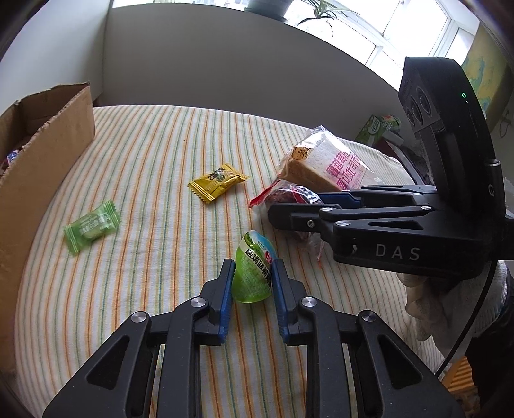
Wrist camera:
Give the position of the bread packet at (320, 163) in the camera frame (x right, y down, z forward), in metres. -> (0.063, -0.047, 0.174)
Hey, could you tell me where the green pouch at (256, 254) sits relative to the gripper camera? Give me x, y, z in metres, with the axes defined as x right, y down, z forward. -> (0.002, 0.023, 0.110)
